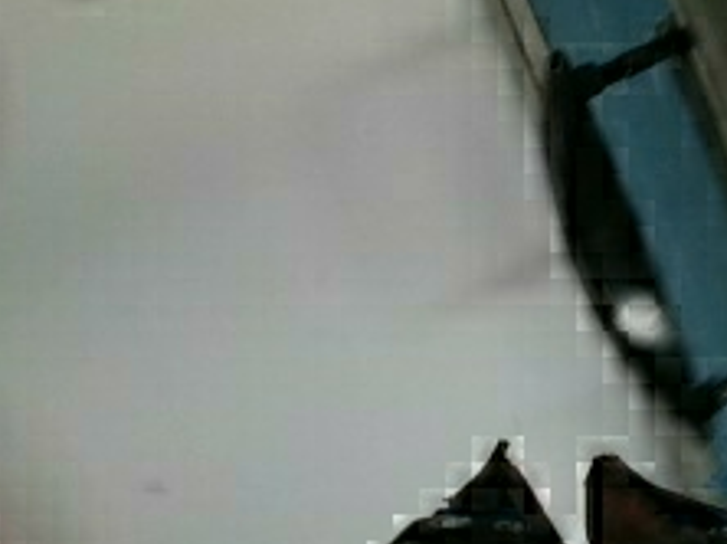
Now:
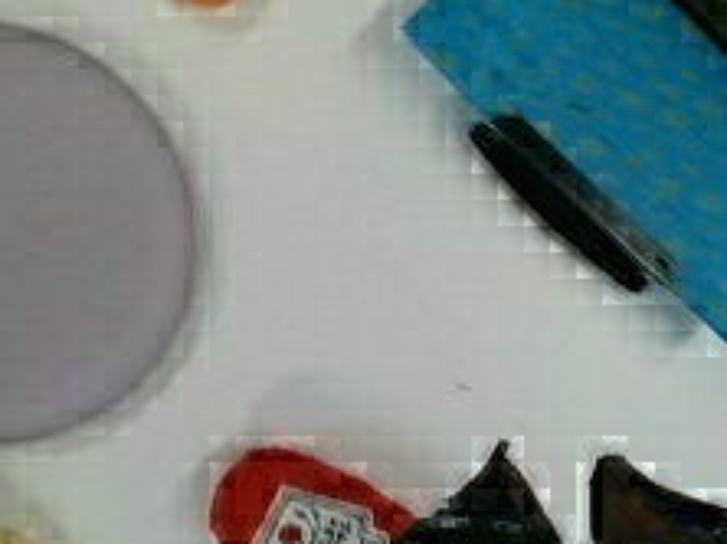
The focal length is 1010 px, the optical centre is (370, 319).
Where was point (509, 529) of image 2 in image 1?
on the gripper
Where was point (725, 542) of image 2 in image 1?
on the gripper
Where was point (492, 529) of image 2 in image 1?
on the gripper
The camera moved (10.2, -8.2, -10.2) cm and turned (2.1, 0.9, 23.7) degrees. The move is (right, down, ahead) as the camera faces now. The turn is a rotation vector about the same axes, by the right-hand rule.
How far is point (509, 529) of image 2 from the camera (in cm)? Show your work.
Same point in image 1: it moves with the camera, so can't triangulate
Depth ≈ 13.6 cm
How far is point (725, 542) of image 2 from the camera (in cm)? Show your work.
Same point in image 1: it moves with the camera, so can't triangulate
Depth ≈ 13.5 cm
